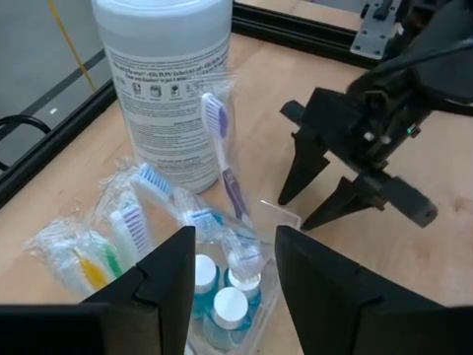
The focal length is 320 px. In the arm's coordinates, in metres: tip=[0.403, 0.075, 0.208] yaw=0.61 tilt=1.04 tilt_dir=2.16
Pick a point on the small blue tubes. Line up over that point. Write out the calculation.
Small blue tubes: at (229, 312)
Going straight down, the gripper lands: below the image
Error right in the image ≈ 0.006 m
Error up in the image ≈ 0.009 m
Image right, in the arm's axes = (cos(yaw), sin(yaw)) = (cos(0.61), sin(0.61)) = (0.820, 0.573)
Image up, in the arm's axes = (-sin(yaw), cos(yaw)) = (-0.573, 0.820)
Move = error right × image right + error up × image up = 0.006 × (0.820, 0.573) + 0.009 × (-0.573, 0.820) = (0.000, 0.011) m
New position = tip + move = (0.403, 0.075) + (0.000, 0.011) = (0.403, 0.086) m
Length of the move = √(0.000² + 0.011²) = 0.011 m
Lined up to begin with (within 0.02 m)? 0.011 < 0.02, so yes
